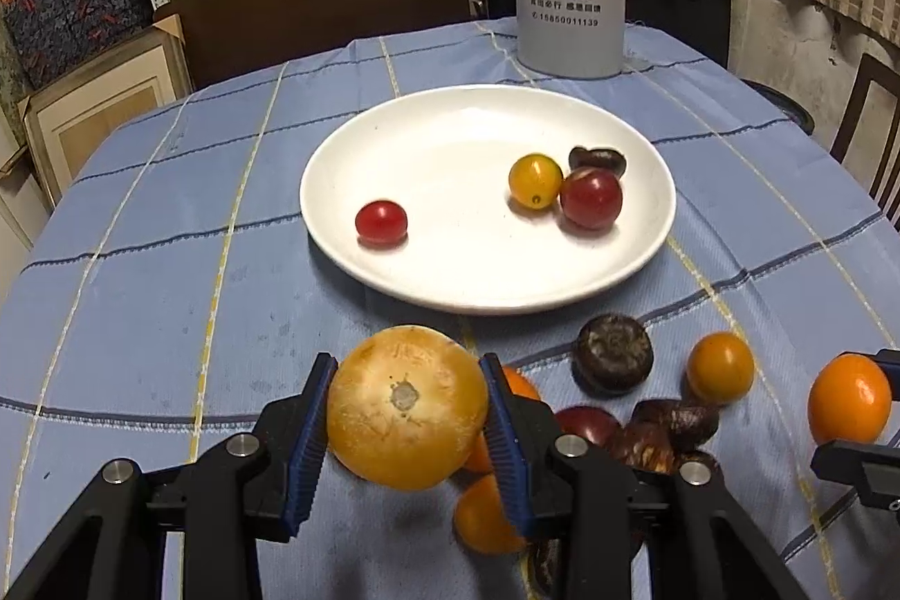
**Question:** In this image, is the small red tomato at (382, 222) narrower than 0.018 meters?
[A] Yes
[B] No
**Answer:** [B]

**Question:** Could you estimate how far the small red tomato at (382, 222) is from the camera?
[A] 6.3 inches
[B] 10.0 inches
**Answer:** [B]

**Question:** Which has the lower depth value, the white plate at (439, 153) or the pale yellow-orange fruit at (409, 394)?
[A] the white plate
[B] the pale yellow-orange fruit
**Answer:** [B]

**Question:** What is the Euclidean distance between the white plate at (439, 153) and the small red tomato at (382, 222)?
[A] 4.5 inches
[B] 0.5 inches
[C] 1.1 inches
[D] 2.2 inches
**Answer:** [A]

